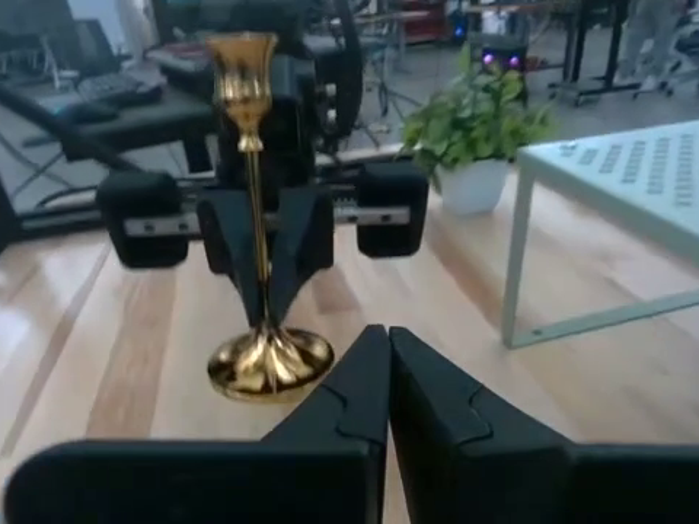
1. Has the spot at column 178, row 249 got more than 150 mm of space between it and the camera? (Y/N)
Y
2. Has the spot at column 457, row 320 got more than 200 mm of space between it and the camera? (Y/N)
Y
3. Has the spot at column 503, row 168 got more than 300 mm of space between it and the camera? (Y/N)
Y
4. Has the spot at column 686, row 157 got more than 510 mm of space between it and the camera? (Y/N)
N
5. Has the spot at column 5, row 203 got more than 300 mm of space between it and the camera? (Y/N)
Y
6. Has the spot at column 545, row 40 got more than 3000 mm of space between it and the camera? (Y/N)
Y
